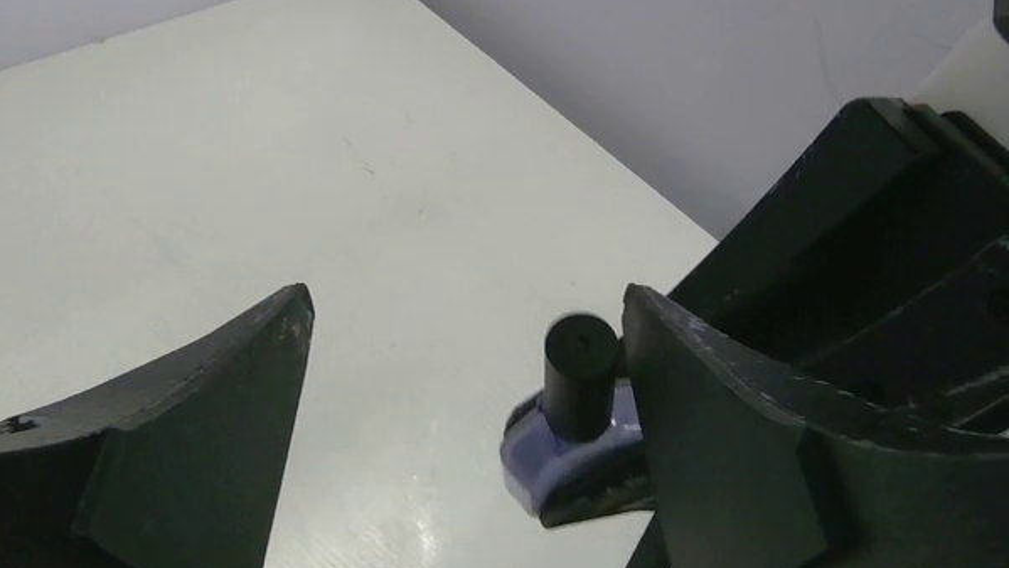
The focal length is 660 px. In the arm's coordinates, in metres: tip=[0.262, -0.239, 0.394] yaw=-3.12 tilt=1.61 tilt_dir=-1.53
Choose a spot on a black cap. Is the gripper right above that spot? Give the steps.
Black cap: at (580, 373)
Spot straight below the gripper: below the picture
Error right in the picture: about 0.020 m
Error up in the picture: about -0.022 m (measured in the arm's xy plane; from this camera angle, the point appears above the landing spot)
Picture right, in the arm's axes = (cos(yaw), sin(yaw)) = (cos(-3.12), sin(-3.12)) = (-1.000, -0.022)
Picture up, in the arm's axes = (-sin(yaw), cos(yaw)) = (0.022, -1.000)
Move = error right * picture right + error up * picture up = 0.020 * (-1.000, -0.022) + (-0.022) * (0.022, -1.000) = (-0.020, 0.022) m
Target = tip + move = (0.262, -0.239) + (-0.020, 0.022) = (0.242, -0.217) m
Length of the move = sqrt((-0.020)^2 + 0.022^2) = 0.030 m
Lined up (within 0.02 m)? 0.030 >= 0.02, so no
